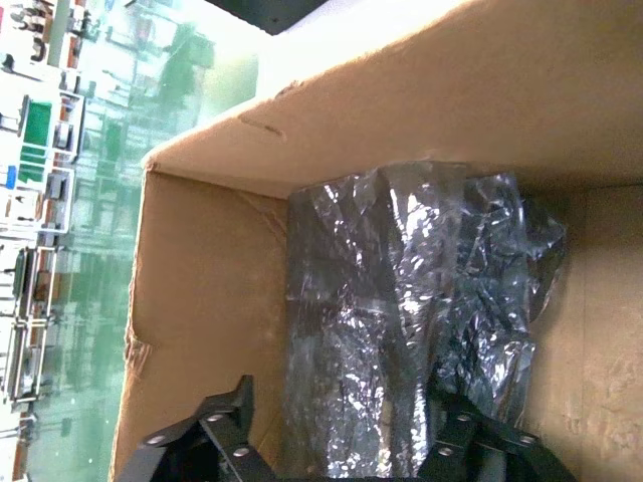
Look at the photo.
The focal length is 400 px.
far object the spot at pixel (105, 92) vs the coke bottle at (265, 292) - not in the image
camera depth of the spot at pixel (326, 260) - 244 millimetres
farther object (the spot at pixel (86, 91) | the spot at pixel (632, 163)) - the spot at pixel (86, 91)
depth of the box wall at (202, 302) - 248 millimetres
